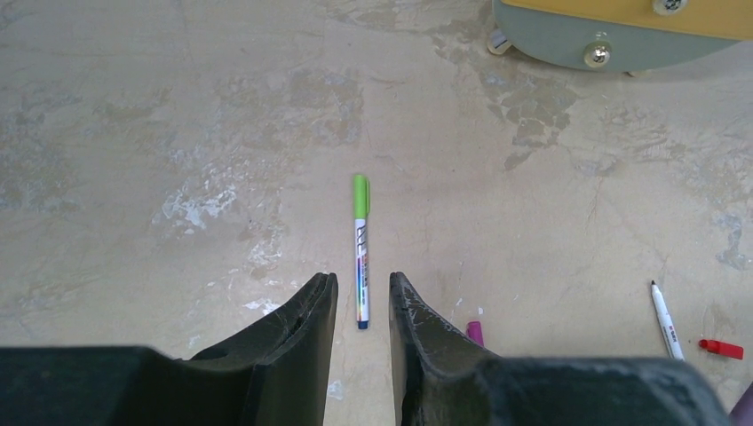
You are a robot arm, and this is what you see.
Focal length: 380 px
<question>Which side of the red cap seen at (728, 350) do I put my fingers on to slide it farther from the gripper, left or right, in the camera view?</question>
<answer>Left.</answer>
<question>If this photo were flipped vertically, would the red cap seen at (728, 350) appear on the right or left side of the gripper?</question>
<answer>Right.</answer>
